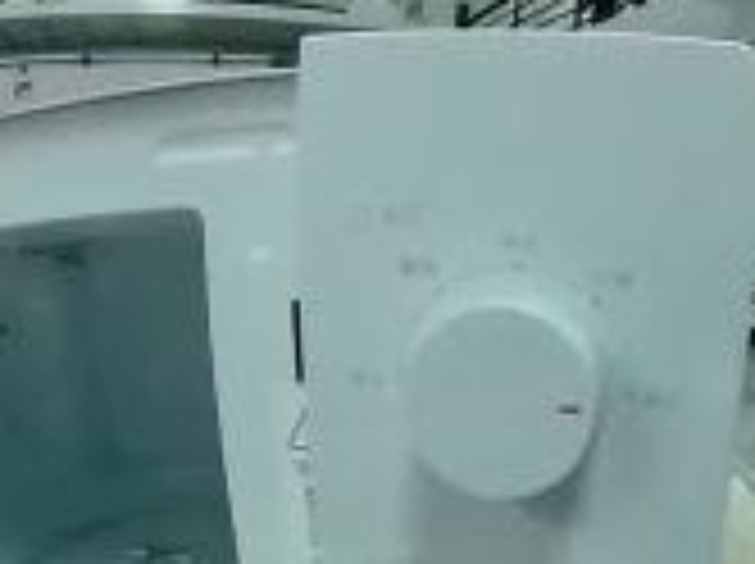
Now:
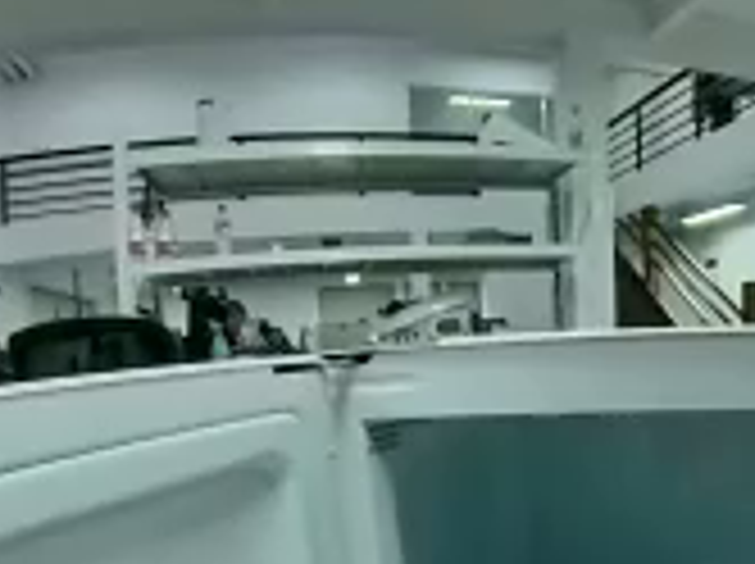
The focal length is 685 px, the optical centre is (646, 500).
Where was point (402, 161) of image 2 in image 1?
[235, 25]
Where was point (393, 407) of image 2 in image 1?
out of view
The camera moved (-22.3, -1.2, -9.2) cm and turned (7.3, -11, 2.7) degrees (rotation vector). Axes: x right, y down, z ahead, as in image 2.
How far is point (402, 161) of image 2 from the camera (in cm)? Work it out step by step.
In image 1: (235, 25)
Lens distortion: too large to triangulate
Depth ≈ 267.5 cm
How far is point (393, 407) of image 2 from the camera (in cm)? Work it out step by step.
In image 1: out of view, so can't triangulate
Depth ≈ 31.8 cm
